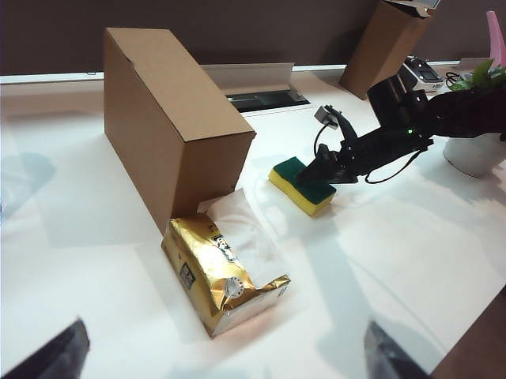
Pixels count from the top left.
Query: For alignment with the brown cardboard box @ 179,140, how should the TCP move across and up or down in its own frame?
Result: The in-plane displacement from the gripper axis to the brown cardboard box @ 179,140 amounts to 7.5 cm left and 5.3 cm down.
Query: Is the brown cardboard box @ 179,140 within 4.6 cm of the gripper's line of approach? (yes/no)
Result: no
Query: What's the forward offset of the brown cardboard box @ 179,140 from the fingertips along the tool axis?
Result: The axial distance from the jaws to the brown cardboard box @ 179,140 is 28.0 cm.
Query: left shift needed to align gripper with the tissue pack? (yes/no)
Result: yes
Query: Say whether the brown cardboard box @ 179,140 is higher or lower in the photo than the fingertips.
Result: The brown cardboard box @ 179,140 is higher in the photo.
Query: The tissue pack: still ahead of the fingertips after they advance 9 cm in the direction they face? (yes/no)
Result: yes
